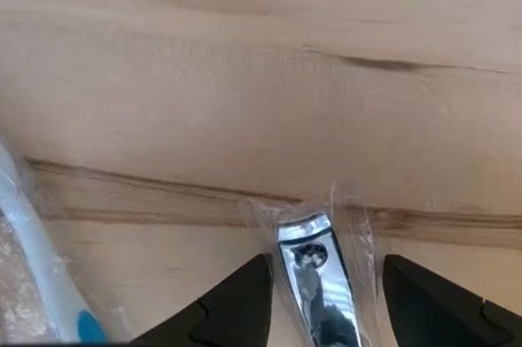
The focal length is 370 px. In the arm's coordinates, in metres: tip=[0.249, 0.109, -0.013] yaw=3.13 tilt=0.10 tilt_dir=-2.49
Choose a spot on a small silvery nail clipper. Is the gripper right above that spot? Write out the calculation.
Small silvery nail clipper: at (318, 276)
Where the gripper would land: (331, 274)
Error right in the image ≈ -0.004 m
Error up in the image ≈ 0.001 m
Image right, in the arm's axes = (cos(yaw), sin(yaw)) = (cos(3.13), sin(3.13)) = (-1.000, 0.012)
Image up, in the arm's axes = (-sin(yaw), cos(yaw)) = (-0.012, -1.000)
Move = error right × image right + error up × image up = -0.004 × (-1.000, 0.012) + 0.001 × (-0.012, -1.000) = (0.004, -0.001) m
New position = tip + move = (0.249, 0.109) + (0.004, -0.001) = (0.253, 0.108) m
Distance to move = √(0.004² + (-0.001)²) = 0.004 m
Lined up (within 0.02 m)? 0.004 < 0.02, so yes
